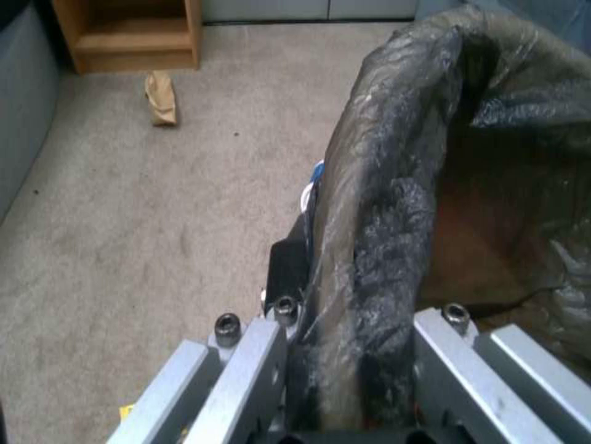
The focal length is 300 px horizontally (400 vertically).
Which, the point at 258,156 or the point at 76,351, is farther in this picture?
the point at 258,156

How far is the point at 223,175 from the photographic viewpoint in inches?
33.33

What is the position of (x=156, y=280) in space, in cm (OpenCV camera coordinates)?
(-30.0, 8.8, 65.2)

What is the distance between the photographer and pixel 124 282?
0.643m

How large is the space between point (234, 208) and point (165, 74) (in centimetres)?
52.0

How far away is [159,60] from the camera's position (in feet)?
3.716

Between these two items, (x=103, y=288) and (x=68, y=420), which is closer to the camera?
(x=68, y=420)

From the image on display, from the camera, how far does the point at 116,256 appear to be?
2.221 ft

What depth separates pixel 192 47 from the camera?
1131mm

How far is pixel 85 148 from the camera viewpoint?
865 mm

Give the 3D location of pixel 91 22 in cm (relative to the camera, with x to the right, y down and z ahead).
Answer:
(-78.1, -57.5, 114.9)

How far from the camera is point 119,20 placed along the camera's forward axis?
1181mm

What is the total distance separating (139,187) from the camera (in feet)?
2.629

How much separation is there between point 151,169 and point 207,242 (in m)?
0.274

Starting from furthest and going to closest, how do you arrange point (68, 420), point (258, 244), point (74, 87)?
point (74, 87) → point (258, 244) → point (68, 420)

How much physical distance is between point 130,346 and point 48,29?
0.891m

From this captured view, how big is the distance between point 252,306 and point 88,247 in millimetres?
392
